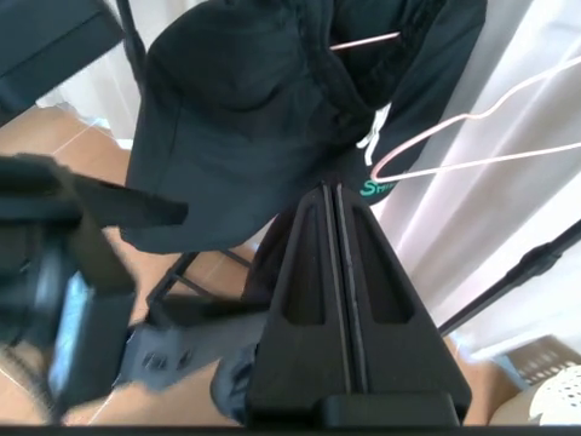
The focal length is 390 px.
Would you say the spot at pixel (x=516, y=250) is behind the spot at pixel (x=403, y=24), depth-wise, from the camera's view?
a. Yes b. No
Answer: a
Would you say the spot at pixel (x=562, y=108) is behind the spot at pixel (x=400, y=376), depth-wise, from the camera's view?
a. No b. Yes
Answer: b
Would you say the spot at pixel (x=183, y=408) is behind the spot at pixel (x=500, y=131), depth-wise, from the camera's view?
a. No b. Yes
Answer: b
